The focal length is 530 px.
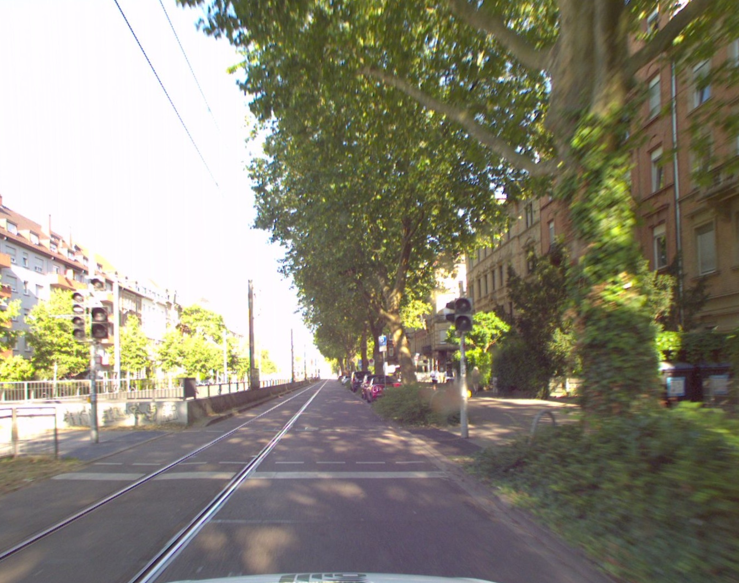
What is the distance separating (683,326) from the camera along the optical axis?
2136cm

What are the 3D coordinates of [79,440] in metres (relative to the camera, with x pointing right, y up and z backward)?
(-6.39, -3.18, -10.79)

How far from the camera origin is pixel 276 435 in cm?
1218

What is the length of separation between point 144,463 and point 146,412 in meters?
8.13

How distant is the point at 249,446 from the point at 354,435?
2.97 metres

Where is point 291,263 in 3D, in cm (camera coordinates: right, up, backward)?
(-564, 186, -3771)

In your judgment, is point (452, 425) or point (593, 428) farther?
point (452, 425)

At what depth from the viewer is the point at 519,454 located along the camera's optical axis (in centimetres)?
680

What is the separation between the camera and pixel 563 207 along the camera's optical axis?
7.26 meters

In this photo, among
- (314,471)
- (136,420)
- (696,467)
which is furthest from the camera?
(136,420)

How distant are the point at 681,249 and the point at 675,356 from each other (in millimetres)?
9036

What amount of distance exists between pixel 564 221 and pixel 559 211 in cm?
15

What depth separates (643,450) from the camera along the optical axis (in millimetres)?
4639

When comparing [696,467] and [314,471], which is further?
[314,471]

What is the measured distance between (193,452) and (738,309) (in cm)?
2131

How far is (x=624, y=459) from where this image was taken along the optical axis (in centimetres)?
479

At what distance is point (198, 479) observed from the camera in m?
6.58

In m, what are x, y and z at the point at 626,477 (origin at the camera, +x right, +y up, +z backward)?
(2.11, -1.53, -4.48)

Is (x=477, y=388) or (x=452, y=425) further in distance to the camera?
(x=477, y=388)

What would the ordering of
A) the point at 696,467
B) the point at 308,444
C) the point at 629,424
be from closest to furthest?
the point at 696,467, the point at 629,424, the point at 308,444

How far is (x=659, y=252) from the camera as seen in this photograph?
27.4 m

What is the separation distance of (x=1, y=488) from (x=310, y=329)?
221 feet

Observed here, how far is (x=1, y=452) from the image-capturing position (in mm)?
8413
